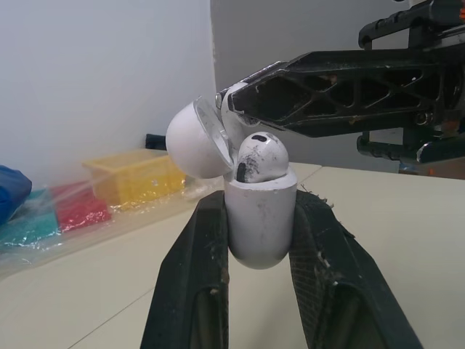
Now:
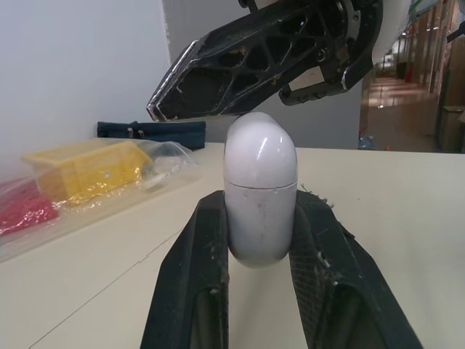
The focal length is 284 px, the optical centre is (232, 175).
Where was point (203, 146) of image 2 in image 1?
hidden
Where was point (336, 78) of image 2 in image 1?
moved
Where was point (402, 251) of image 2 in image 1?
[440, 278]
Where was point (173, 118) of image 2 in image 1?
moved
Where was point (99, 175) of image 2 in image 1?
[149, 184]
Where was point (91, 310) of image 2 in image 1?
[146, 304]
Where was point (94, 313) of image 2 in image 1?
[148, 306]
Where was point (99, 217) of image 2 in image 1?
[148, 222]
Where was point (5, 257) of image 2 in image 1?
[71, 251]
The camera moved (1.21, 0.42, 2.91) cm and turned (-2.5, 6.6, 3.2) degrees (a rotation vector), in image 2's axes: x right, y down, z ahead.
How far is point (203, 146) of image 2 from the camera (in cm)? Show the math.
Same point in image 1: hidden, so can't triangulate
Depth by eye ≈ 73.2 cm
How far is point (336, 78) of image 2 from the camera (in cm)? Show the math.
Same point in image 1: it moved, so can't triangulate
Depth by eye ≈ 11.9 cm
